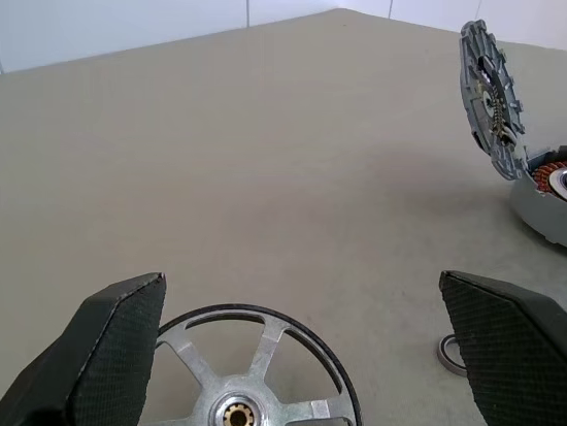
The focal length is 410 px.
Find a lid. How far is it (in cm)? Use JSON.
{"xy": [492, 105], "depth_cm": 18.2}
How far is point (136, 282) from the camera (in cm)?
8.5
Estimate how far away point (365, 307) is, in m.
0.16
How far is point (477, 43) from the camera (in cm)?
17.4
